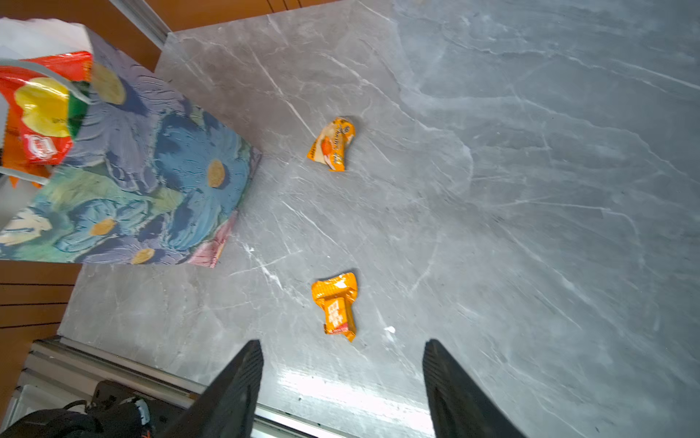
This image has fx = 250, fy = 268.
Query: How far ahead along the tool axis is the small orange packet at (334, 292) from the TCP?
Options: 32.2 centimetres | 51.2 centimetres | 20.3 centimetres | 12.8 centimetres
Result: 20.3 centimetres
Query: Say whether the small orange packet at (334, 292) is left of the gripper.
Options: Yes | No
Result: Yes
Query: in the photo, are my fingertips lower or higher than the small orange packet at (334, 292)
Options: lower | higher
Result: lower
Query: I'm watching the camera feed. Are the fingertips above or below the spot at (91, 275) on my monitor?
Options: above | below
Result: below
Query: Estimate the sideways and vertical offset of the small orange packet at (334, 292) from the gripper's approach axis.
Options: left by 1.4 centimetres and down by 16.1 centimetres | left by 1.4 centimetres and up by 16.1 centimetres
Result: left by 1.4 centimetres and down by 16.1 centimetres
